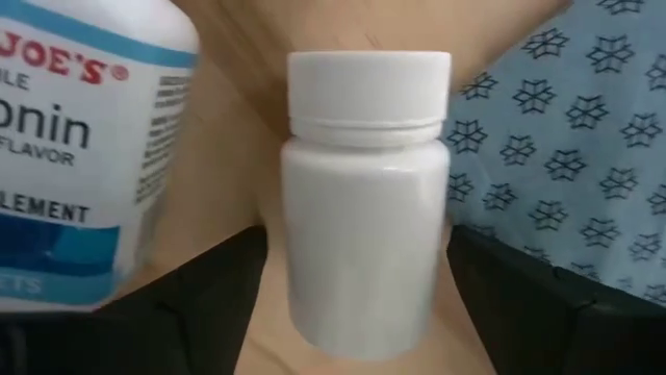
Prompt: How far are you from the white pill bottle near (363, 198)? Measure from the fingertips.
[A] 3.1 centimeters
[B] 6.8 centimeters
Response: A

